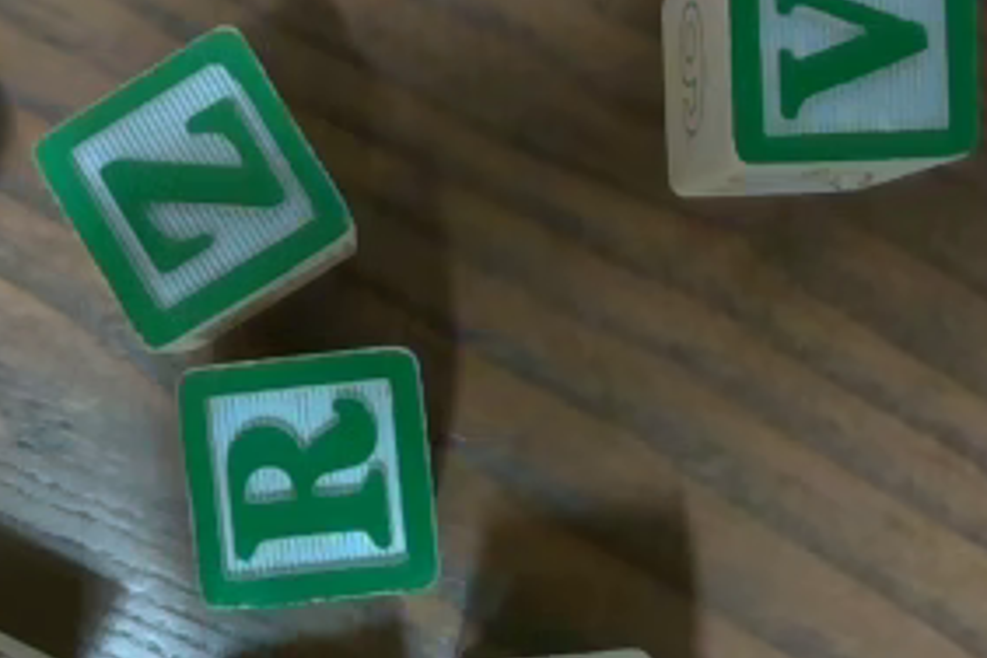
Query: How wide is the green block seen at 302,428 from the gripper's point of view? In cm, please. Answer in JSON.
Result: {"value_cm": 2.9}
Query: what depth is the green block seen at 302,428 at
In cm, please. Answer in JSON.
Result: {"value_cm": 13.8}
